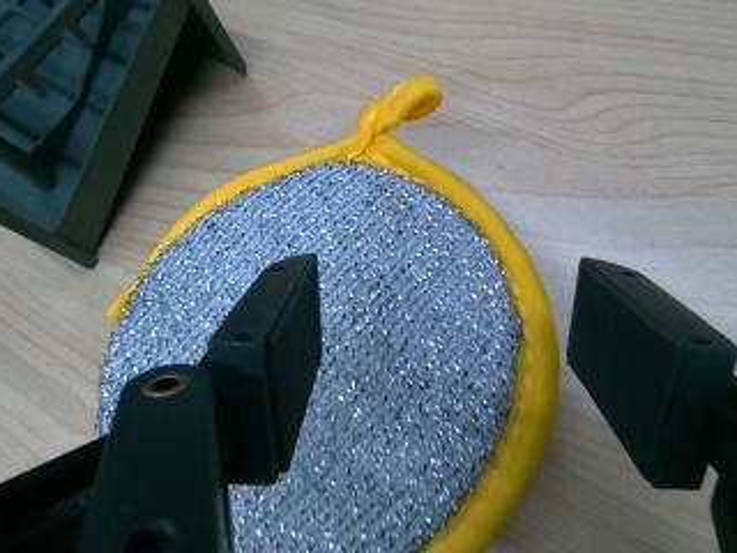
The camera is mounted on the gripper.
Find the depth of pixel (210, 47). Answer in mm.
189 mm
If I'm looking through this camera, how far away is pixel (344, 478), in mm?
108 mm
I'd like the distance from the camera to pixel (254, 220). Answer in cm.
14 cm
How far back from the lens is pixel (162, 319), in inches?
5 in
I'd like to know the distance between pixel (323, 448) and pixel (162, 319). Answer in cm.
5 cm
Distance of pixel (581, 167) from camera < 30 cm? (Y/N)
Y
